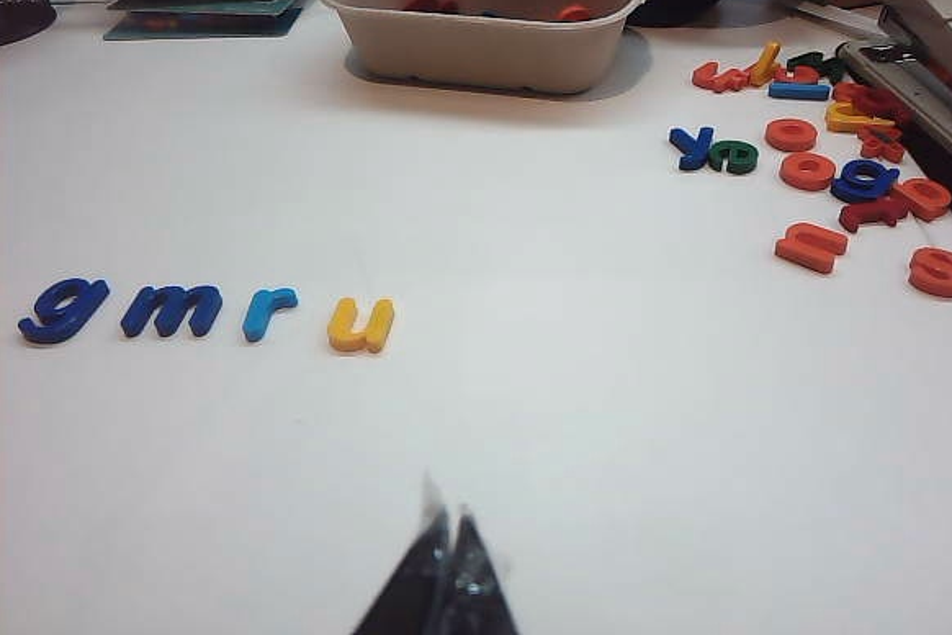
Relative to the gripper, the stapler at (x=951, y=61) is on the right.
The stapler at (x=951, y=61) lies ahead of the gripper tips, along the gripper axis, by 30.0 cm.
